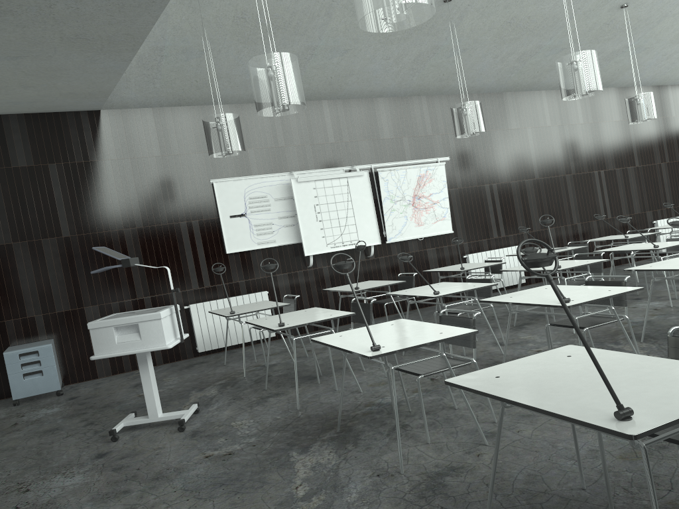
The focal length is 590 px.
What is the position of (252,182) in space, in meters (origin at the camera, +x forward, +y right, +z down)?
(7.96, -1.17, -0.97)

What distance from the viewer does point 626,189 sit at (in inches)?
429

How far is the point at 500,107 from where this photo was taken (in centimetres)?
982

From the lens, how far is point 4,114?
6.85 m

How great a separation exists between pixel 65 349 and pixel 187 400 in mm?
2460

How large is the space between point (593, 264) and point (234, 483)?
4719mm

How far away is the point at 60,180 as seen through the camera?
23.1 feet

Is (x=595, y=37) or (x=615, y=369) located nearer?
(x=615, y=369)

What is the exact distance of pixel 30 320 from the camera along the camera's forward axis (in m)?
6.85

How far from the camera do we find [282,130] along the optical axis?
8228 mm

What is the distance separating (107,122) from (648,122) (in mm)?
9645

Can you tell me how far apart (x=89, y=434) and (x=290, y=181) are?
4421 mm

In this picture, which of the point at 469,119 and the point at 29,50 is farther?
the point at 469,119

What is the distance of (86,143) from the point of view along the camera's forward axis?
7.18 meters

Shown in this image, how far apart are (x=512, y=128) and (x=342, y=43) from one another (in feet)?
12.8

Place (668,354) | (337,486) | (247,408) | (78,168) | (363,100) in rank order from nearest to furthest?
(668,354)
(337,486)
(247,408)
(78,168)
(363,100)

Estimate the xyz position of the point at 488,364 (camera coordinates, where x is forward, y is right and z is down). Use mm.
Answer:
(5089, 1288, 956)

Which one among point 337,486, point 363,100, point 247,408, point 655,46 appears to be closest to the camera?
point 337,486

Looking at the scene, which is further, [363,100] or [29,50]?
[363,100]

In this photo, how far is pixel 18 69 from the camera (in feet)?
13.6

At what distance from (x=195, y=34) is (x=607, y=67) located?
717 cm

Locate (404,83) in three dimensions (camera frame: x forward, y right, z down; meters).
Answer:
(8.67, 0.95, -2.53)

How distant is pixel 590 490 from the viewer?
2.66 metres
